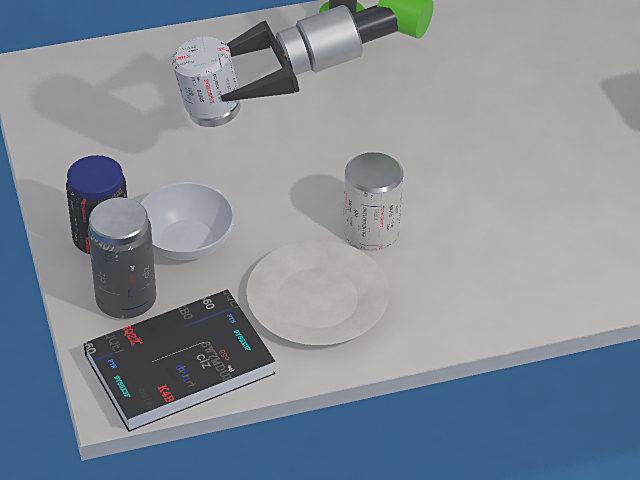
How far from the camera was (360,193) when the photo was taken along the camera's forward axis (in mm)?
2171

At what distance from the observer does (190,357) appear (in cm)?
208.0

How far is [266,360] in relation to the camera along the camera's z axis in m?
2.079

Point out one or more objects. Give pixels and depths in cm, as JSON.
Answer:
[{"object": "plate", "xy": [317, 292], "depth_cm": 218.4}, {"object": "can", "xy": [372, 200], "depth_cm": 217.3}]

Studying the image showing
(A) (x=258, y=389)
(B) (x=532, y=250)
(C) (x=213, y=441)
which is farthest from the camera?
(C) (x=213, y=441)

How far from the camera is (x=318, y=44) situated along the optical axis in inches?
85.59

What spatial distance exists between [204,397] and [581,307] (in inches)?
19.26

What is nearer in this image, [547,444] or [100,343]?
[100,343]

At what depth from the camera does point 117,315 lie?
7.030 feet

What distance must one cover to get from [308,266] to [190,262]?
0.151 m

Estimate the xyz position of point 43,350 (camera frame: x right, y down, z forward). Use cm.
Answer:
(-50.8, 20.3, 319.7)

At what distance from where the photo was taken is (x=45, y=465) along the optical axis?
9.894 feet

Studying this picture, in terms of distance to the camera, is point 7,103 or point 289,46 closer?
point 289,46

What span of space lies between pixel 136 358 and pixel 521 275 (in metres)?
0.504

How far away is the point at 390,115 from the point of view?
2.424 meters

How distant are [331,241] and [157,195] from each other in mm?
233

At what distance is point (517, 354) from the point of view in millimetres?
2132

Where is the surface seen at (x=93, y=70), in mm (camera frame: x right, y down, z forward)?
(-323, -241, 2481)
